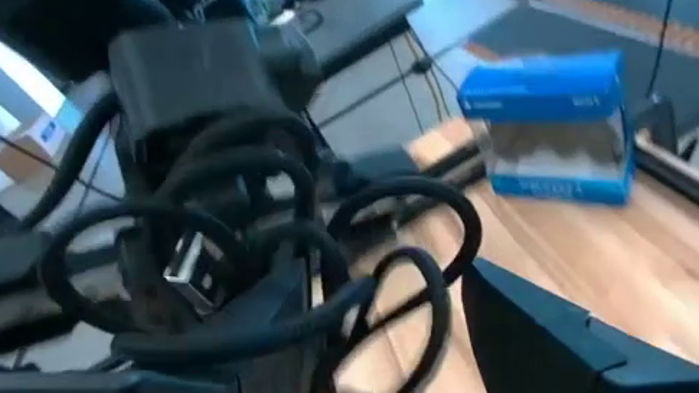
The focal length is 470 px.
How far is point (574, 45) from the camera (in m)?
2.42
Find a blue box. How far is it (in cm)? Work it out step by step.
Position in the image: (541, 102)
Opposite edges: (477, 137), (629, 126)
Size in pixels = √((629 - 477)² + (137 - 126)²) = 152 px
Physical size ≈ 17.9 cm
Distance = focal length × physical size / size in pixels = 470 × 17.9 / 152 = 55.3 cm
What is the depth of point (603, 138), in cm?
54.5
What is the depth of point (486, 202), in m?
0.69
